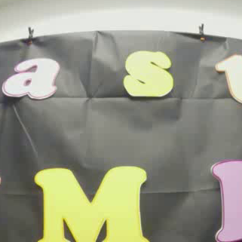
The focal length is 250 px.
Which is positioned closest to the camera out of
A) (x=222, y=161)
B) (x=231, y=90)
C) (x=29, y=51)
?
(x=222, y=161)

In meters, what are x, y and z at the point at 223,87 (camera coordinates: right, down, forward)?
(0.435, -0.183, 0.982)

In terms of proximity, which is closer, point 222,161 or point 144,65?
point 222,161

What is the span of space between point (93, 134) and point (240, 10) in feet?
5.073

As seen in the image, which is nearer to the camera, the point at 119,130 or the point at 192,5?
the point at 119,130

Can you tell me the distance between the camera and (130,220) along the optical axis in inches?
27.28

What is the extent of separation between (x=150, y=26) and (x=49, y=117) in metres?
0.857

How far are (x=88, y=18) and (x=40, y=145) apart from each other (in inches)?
39.46

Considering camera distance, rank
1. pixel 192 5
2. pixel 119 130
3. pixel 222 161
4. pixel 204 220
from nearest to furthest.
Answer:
pixel 204 220, pixel 222 161, pixel 119 130, pixel 192 5

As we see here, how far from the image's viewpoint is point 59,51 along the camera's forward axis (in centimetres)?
108.1

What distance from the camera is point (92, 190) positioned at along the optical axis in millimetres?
748

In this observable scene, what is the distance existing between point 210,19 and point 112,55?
82.8cm

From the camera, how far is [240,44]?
115.7 cm

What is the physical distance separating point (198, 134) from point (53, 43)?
2.713 feet

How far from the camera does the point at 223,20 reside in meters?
1.406

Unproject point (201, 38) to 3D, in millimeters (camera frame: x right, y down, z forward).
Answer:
(401, -511, 1158)

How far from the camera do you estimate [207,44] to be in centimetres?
113.7

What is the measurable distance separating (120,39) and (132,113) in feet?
1.563

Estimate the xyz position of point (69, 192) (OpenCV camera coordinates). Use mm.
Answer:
(-170, 257, 741)

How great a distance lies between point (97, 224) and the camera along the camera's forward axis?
27.02 inches

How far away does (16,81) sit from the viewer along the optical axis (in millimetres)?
981

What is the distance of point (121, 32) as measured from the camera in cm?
116.1

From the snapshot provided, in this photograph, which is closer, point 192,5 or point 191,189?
point 191,189
